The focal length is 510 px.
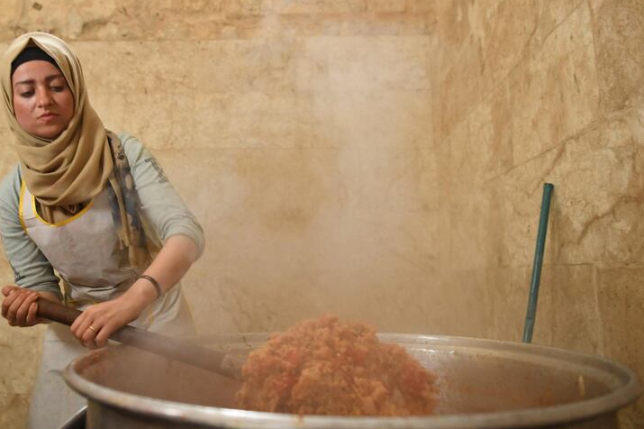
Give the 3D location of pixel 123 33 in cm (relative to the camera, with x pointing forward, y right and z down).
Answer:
(326, -127, -116)

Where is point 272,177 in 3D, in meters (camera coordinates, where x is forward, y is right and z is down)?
(3.15, -0.31, -0.23)

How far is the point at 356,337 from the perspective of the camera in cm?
94

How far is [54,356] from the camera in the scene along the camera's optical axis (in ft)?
5.46

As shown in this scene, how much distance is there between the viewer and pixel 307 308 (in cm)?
307

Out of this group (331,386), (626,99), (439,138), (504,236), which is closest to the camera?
(331,386)

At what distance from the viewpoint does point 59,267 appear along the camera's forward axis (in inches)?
66.0

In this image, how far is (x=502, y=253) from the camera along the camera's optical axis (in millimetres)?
2051

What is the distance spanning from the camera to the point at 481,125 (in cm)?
230

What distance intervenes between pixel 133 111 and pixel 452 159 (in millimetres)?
1983

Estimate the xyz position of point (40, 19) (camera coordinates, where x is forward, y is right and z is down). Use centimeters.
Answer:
(330, -183, -127)

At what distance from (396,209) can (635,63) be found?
200cm

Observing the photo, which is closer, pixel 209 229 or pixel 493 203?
pixel 493 203

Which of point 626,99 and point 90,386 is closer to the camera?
point 90,386

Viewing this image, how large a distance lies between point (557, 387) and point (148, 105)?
2941 millimetres

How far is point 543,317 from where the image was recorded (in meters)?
1.64

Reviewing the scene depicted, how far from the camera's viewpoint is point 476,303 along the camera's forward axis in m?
2.38

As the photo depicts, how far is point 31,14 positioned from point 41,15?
0.22 ft

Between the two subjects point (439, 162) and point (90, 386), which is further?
point (439, 162)

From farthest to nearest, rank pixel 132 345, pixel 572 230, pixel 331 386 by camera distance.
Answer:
pixel 572 230 → pixel 132 345 → pixel 331 386

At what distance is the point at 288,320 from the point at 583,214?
1998 millimetres

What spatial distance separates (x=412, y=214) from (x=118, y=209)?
1920 millimetres

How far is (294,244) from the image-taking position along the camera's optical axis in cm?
312
